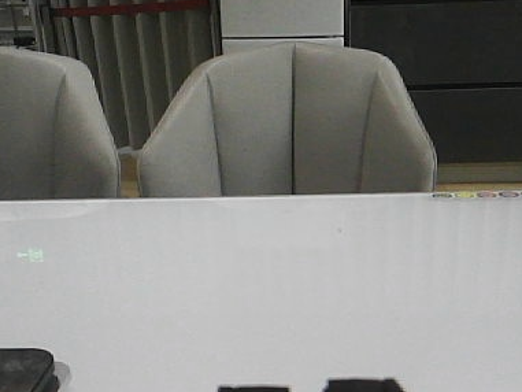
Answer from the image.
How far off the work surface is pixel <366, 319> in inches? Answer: around 0.0 inches
